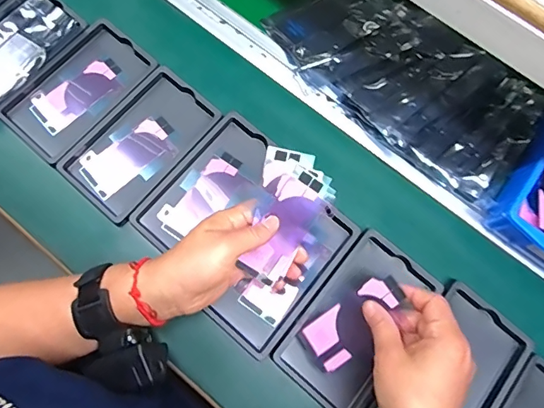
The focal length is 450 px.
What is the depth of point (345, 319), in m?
0.400
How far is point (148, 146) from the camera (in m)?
0.476
